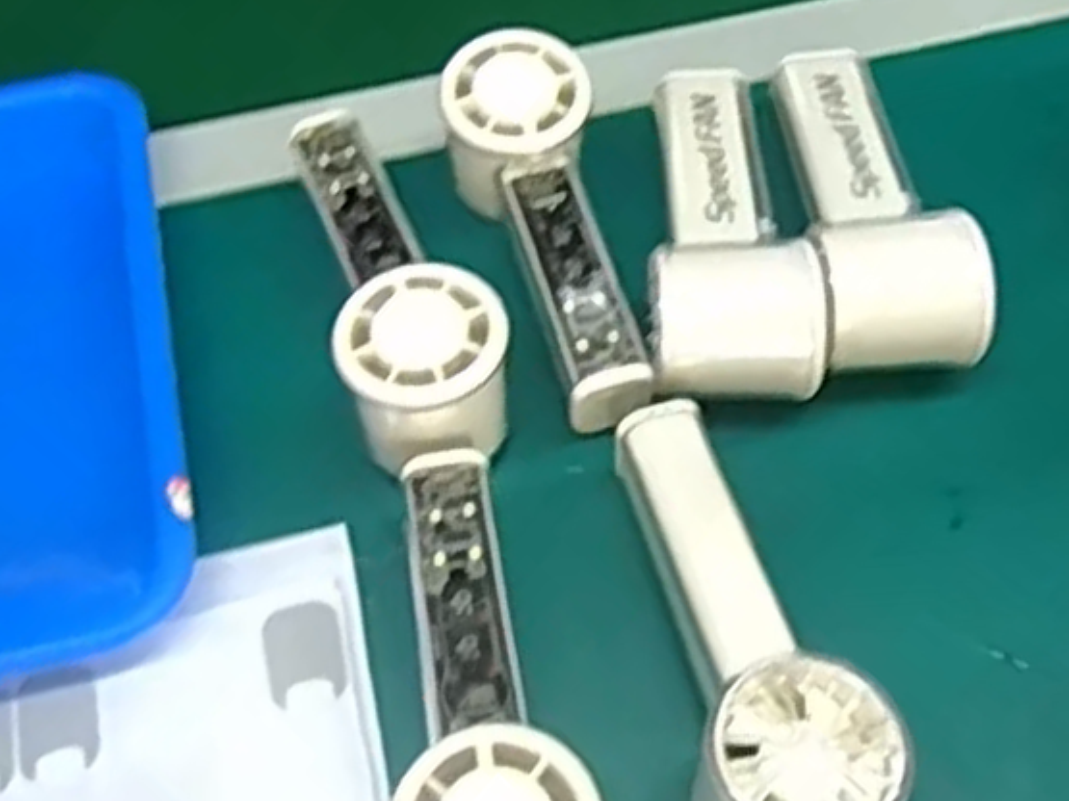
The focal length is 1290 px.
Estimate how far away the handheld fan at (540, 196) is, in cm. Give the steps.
Endpoints: (498, 29), (589, 434)
Real size ≈ 15.8 cm
Size in the image = √((589 − 498)² + (434 − 29)²) = 415 px
Depth = focal length × real size ÷ size in the image = 1290 × 15.8 ÷ 415 = 49.1 cm
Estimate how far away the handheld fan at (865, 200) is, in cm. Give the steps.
Endpoints: (847, 49), (911, 369)
Real size ≈ 12.8 cm
Size in the image = √((911 − 847)² + (369 − 49)²) = 326 px
Depth = focal length × real size ÷ size in the image = 1290 × 12.8 ÷ 326 = 50.7 cm
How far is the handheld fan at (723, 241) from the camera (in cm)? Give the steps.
Endpoints: (734, 69), (734, 399)
Real size ≈ 12.7 cm
Size in the image = 399 − 69 = 330 px
Depth = focal length × real size ÷ size in the image = 1290 × 12.7 ÷ 330 = 49.6 cm
